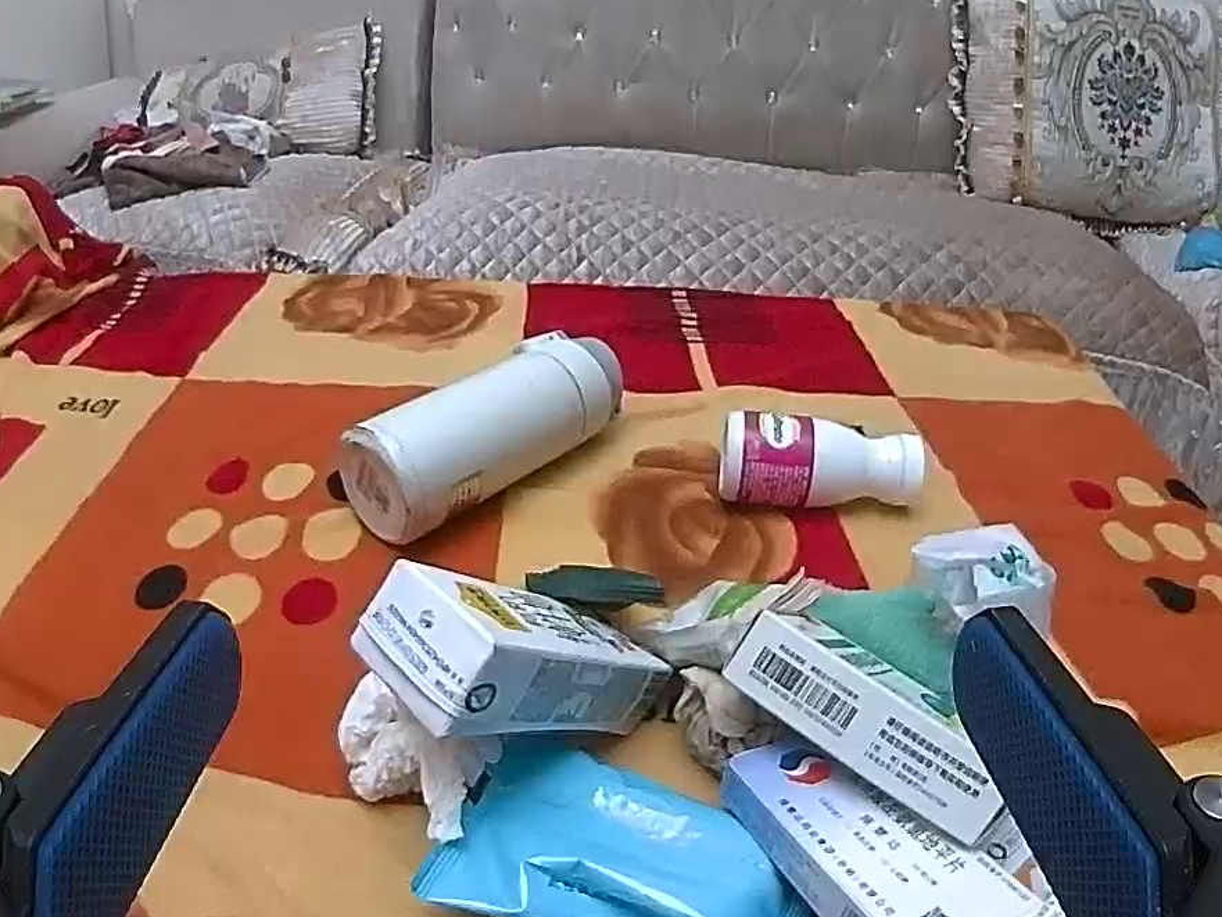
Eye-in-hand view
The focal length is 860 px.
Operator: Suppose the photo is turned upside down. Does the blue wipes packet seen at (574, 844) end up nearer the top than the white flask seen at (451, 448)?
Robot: yes
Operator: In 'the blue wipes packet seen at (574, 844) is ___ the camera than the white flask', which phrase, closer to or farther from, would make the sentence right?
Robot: closer to
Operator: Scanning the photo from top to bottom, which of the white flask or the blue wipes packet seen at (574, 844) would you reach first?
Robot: the white flask
